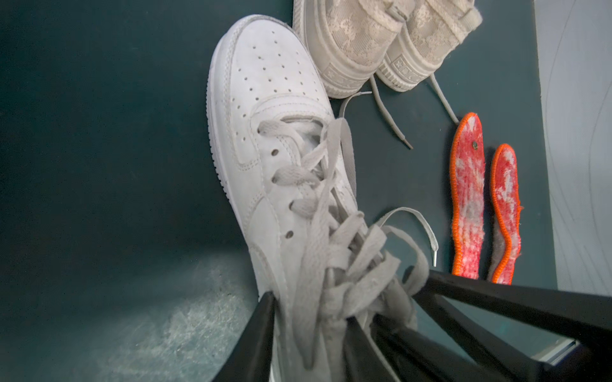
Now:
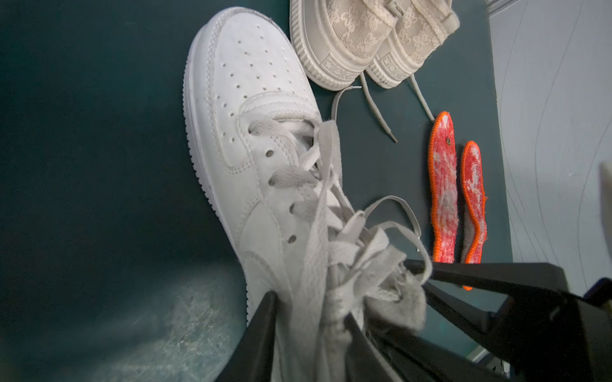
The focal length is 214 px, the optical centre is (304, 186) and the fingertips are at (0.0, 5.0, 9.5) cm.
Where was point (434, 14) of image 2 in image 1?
[451, 11]
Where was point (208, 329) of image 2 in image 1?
[204, 339]
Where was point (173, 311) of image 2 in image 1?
[171, 321]
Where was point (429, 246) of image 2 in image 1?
[448, 261]
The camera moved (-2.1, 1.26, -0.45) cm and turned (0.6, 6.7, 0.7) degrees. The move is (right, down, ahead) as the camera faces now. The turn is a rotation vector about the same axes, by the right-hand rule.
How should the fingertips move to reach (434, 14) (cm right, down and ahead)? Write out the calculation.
Same point in image 1: (451, 11)
Lens distortion: small
Without the rotation = (451, 11) rotated by (-0.6, -6.7, -0.7) degrees = (414, 25)
Disparity in x = 414 − 434 = -20 px
Pixels from centre = 414 − 304 = 110 px
Depth = (focal length × move right − pixels from centre × move ahead) ÷ disparity = (214 × (-2.1) − 110 × (-0.45)) ÷ (-20) = (-449.4 − (-49.5)) ÷ (-20) = -399.9 ÷ (-20) = 20.0 cm
Right of the camera ≈ 12.2 cm
Down from the camera ≈ -15.1 cm
From the fingertips = (right, down, depth) − fingertips = (12.2, -15.1, 20.0) − (0.0, 5.0, 9.5) = (12.2, -20.1, 10.5) cm
Between the fingers? no
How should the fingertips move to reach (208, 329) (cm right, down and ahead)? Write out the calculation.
Same point in image 1: (204, 339)
Lens distortion: small
Without the rotation = (204, 339) rotated by (-0.6, -6.7, -0.7) degrees = (173, 354)
Disparity in x = 173 − 208 = -35 px
Pixels from centre = 173 − 304 = -131 px
Depth = (focal length × move right − pixels from centre × move ahead) ÷ disparity = (214 × (-2.1) − (-131) × (-0.45)) ÷ (-35) = (-449.4 − 58.95) ÷ (-35) = -508.35 ÷ (-35) = 14.5 cm
Right of the camera ≈ -6.5 cm
Down from the camera ≈ 9.1 cm
From the fingertips = (right, down, depth) − fingertips = (-6.5, 9.1, 14.5) − (0.0, 5.0, 9.5) = (-6.5, 4.1, 5.0) cm
Between the fingers? no
